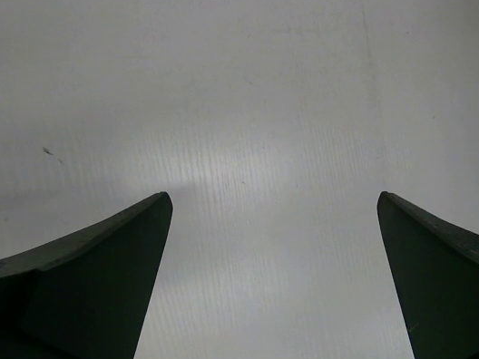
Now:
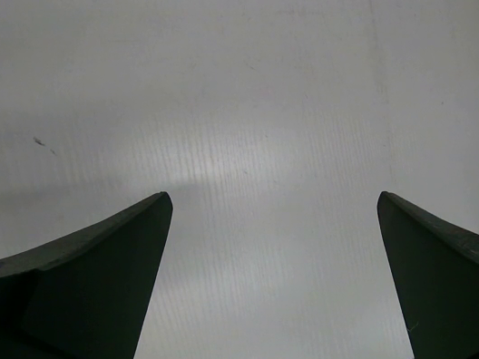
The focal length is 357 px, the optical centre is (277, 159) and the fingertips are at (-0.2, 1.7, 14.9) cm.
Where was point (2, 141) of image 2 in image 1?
[10, 147]
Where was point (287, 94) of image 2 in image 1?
[283, 108]
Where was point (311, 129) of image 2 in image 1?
[307, 141]
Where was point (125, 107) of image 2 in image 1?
[128, 118]
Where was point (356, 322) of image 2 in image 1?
[350, 329]
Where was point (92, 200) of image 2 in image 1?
[95, 207]
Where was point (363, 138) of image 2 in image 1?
[357, 150]
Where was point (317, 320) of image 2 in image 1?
[312, 327]
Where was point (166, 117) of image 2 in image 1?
[168, 129]
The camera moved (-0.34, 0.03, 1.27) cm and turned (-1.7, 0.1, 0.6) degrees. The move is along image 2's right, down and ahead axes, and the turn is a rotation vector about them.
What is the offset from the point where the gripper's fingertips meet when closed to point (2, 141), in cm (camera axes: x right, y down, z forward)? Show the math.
Match in image 1: (10, 147)
Lens distortion: small
With the camera's turn undone = (10, 147) rotated by (1.7, -0.1, -0.6) degrees = (9, 139)
Parallax in x = 9 - 2 = 7 px, too small to triangulate
Estimated depth ≈ 22.2 cm
Right of the camera ≈ -17.3 cm
Down from the camera ≈ -1.1 cm
From the fingertips = (right, down, depth) - fingertips = (-17.3, -1.1, 22.2) - (-0.2, 1.7, 14.9) = (-17.1, -2.8, 7.3) cm
Would the fingertips close on that exact spot? no
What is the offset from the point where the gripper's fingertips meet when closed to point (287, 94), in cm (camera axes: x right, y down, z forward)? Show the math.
Match in image 1: (283, 108)
Lens distortion: small
With the camera's turn undone = (283, 108) rotated by (1.7, -0.1, -0.6) degrees = (282, 97)
Parallax in x = 282 - 287 = -5 px, too small to triangulate
Estimated depth ≈ 31.0 cm
Right of the camera = (x - centre x) × depth / focal length = (287 - 277) × 31.0 / 357 = 0.9 cm
Down from the camera = (y - centre y) × depth / focal length = (94 - 159) × 31.0 / 357 = -5.6 cm
From the fingertips = (right, down, depth) - fingertips = (0.9, -5.6, 31.0) - (-0.2, 1.7, 14.9) = (1.1, -7.3, 16.1) cm
Would the fingertips close on that exact spot? no
